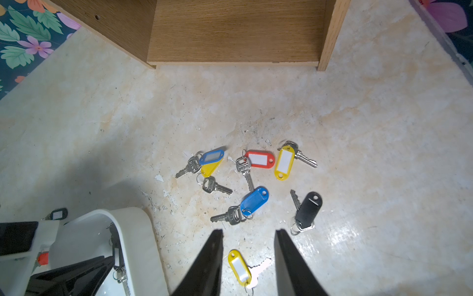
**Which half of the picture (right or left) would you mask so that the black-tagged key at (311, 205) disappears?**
right

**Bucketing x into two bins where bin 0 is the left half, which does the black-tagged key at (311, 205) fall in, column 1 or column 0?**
column 1

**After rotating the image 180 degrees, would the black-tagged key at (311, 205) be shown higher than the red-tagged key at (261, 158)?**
yes

